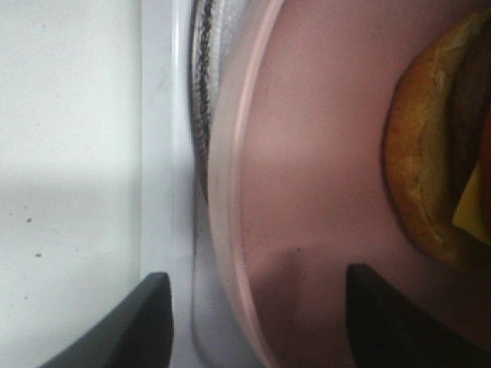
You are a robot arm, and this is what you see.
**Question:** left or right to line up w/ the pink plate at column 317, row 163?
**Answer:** right

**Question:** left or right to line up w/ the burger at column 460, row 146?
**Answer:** right

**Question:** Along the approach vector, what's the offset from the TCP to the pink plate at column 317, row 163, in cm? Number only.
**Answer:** 6

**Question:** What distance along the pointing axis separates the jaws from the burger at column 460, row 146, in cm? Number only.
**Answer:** 6

